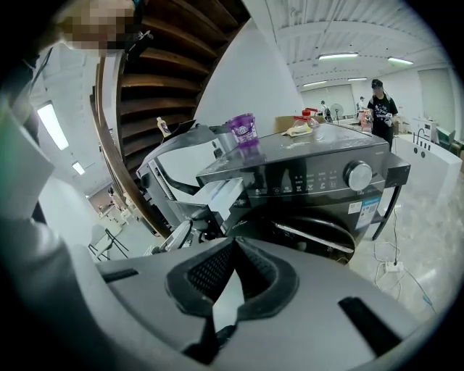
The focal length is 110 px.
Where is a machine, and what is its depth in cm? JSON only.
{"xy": [320, 180], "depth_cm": 21.4}
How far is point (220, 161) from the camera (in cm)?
47.3
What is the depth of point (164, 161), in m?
0.595
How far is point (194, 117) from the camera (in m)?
1.656
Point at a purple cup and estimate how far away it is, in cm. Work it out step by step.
Location: (243, 129)
Edge pixels: (234, 135), (255, 125)
Size in the image = √((255 − 234)² + (135 − 125)²) = 23 px
Actual size ≈ 13.3 cm
Distance from the camera = focal length × actual size / size in the image = 110 × 13.3 / 23 = 63.6 cm
